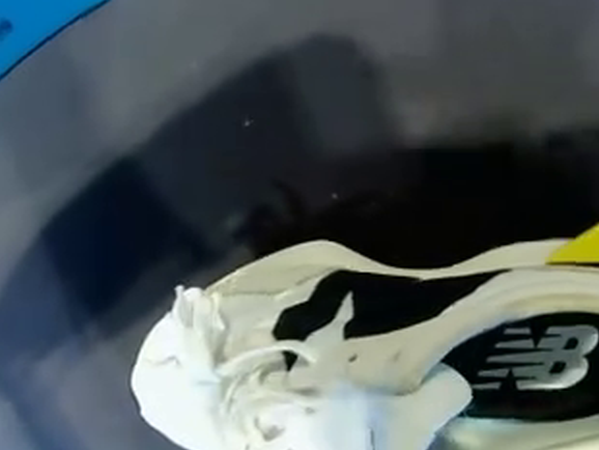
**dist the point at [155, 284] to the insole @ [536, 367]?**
9.2 inches

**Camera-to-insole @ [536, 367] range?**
5.9 inches

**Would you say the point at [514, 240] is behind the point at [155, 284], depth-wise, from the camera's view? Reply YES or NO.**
NO

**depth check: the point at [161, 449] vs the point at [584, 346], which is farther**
The point at [161, 449]

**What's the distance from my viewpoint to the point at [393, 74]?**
8.3 inches

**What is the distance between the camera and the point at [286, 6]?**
9.1 inches

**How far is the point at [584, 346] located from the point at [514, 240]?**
2.7 inches

